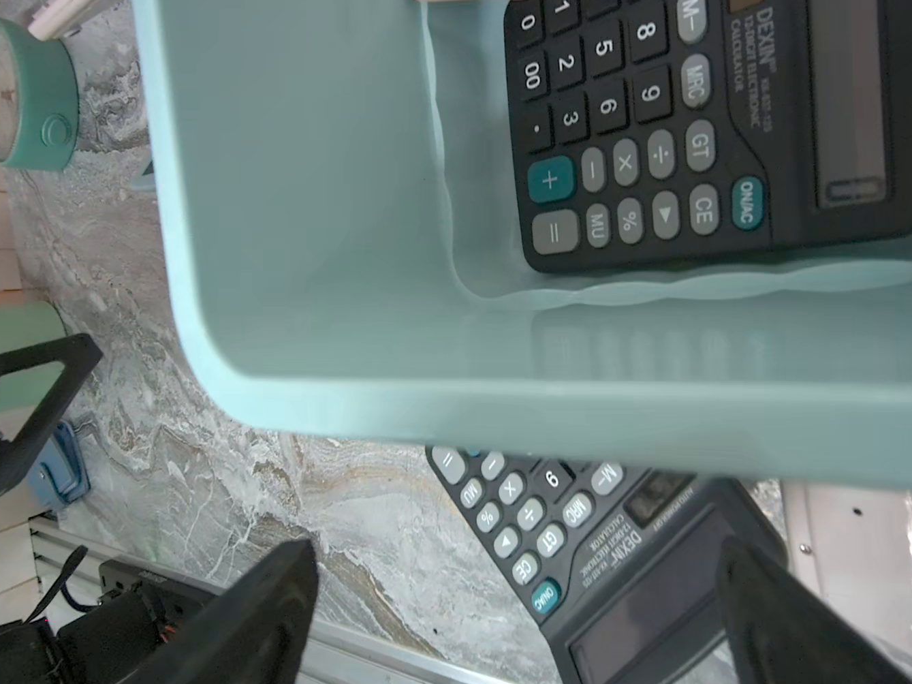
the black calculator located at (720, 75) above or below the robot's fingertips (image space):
above
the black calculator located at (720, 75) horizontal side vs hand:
right
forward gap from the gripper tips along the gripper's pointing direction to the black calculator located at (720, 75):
11.4cm
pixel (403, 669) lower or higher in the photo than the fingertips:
lower
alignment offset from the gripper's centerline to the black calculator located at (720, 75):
right: 6.9cm / up: 8.3cm
